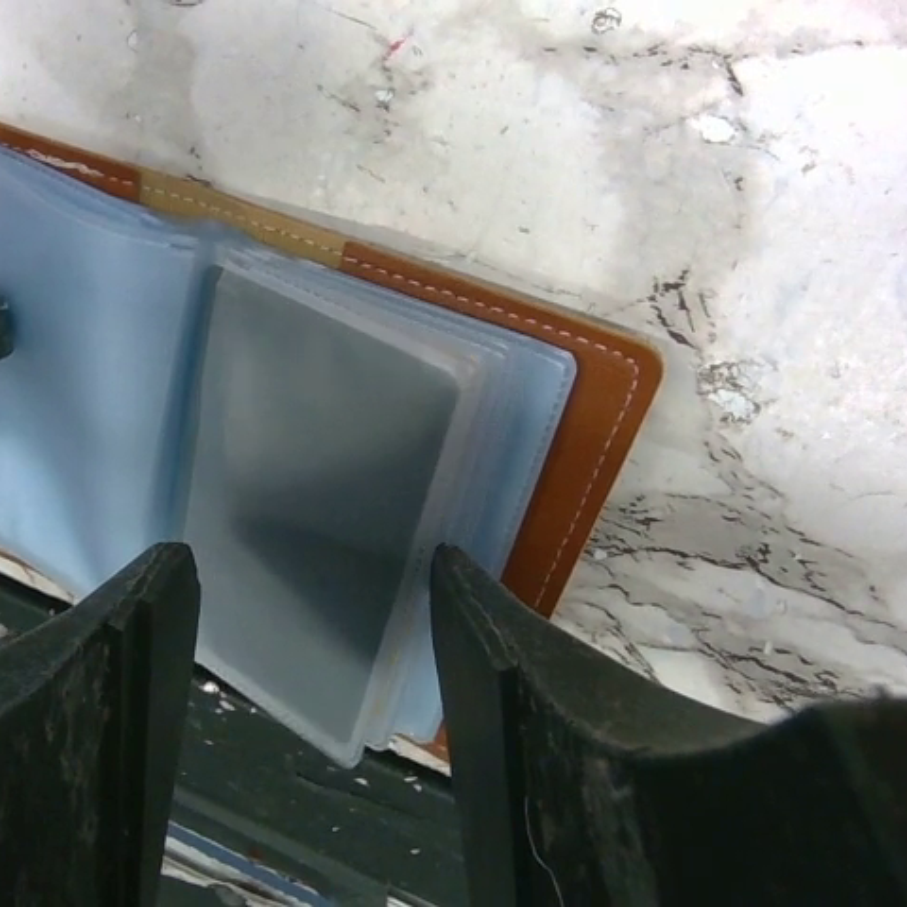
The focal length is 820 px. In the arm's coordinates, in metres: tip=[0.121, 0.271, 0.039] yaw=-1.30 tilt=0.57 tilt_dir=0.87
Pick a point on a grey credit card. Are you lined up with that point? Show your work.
Grey credit card: at (327, 456)
Going straight down, the gripper lands at: (338, 527)
Offset right in the picture ≈ -0.002 m
Offset up in the picture ≈ 0.015 m
Picture right, in the arm's axes = (cos(yaw), sin(yaw)) = (cos(-1.30), sin(-1.30)) = (0.267, -0.964)
Picture up, in the arm's axes = (-sin(yaw), cos(yaw)) = (0.964, 0.267)
Move = offset right × picture right + offset up × picture up = -0.002 × (0.267, -0.964) + 0.015 × (0.964, 0.267) = (0.014, 0.006) m
Target = tip + move = (0.121, 0.271) + (0.014, 0.006) = (0.135, 0.277) m
Distance to move = √(0.014² + 0.006²) = 0.015 m
Lined up (within 0.02 m)? 0.015 < 0.02, so yes
